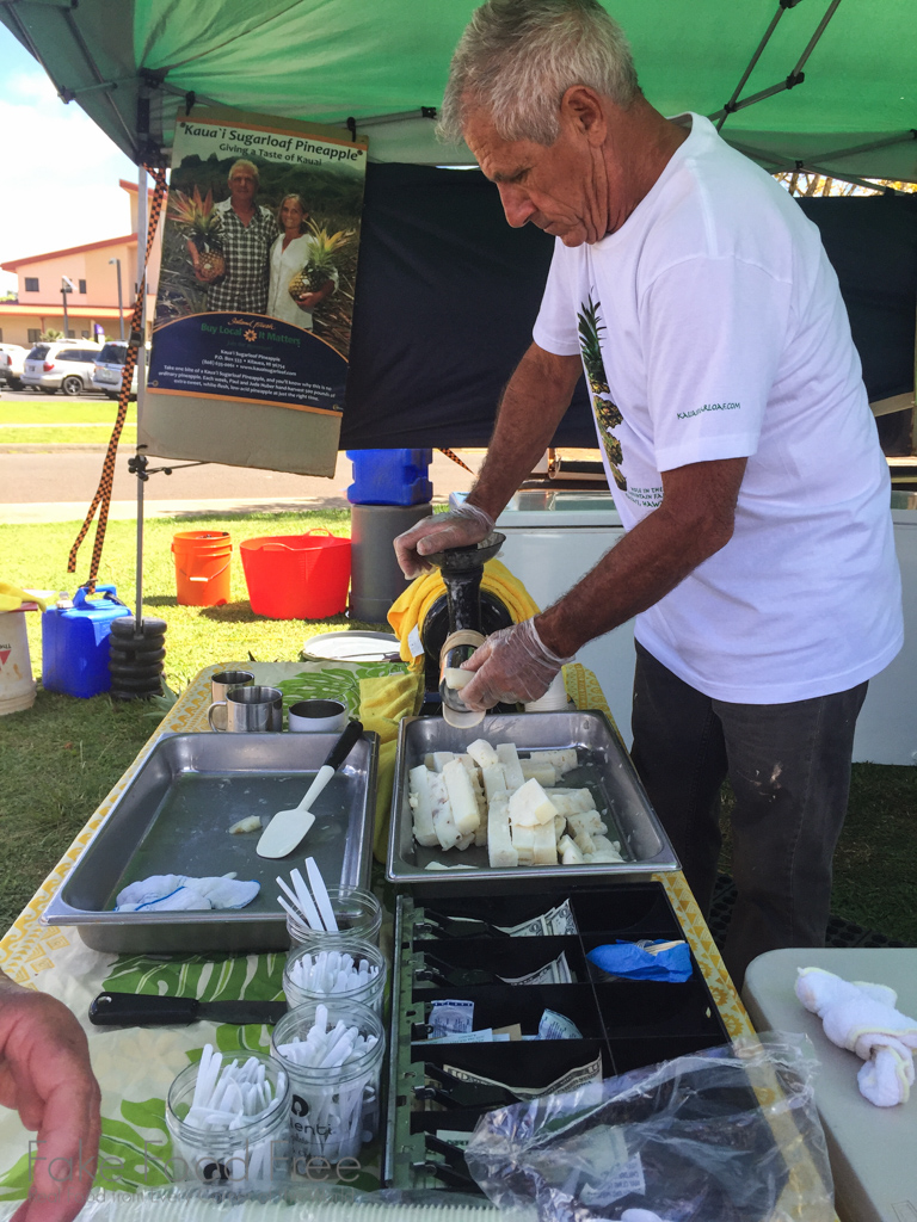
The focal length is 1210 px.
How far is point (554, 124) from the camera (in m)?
1.386
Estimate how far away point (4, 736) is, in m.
3.486
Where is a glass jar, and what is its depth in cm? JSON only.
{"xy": [332, 1086], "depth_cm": 100.0}
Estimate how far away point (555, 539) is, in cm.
310.8
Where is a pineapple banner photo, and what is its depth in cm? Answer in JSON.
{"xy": [256, 292], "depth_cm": 287.1}
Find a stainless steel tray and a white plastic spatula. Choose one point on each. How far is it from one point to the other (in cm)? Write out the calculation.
Stainless steel tray: pixel (203, 844), depth ≈ 147.7 cm
White plastic spatula: pixel (302, 813), depth ≈ 149.0 cm
Difference in the image plane ≈ 12.4 cm
Depth difference = 149.0 − 147.7 = 1.3 cm
Straight-line distance = √(difference in the image plane² + depth difference²) = √(12.4² + 1.3²) = 12.5 cm
